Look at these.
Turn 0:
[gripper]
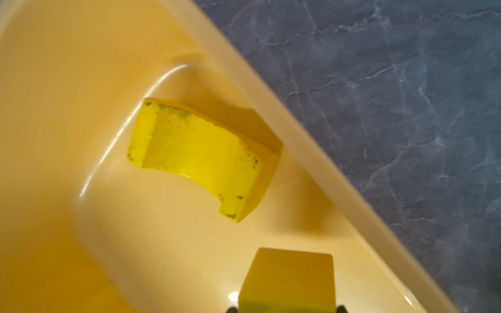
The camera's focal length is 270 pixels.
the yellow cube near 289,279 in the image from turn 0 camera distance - 0.085 meters
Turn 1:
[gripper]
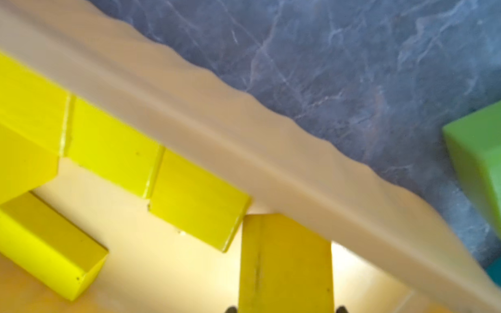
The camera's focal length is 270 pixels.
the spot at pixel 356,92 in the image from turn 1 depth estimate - 0.094 meters
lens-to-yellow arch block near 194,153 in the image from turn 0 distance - 0.120 meters
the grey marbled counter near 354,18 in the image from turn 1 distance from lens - 0.087 meters
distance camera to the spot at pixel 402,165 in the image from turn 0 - 0.118 meters
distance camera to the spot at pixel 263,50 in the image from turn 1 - 0.099 meters
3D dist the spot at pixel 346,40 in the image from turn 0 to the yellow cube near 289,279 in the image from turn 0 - 0.097 meters
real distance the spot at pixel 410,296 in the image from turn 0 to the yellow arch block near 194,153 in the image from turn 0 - 0.117 meters
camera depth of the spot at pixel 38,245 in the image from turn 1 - 0.140 meters
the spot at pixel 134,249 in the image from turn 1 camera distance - 0.144 meters
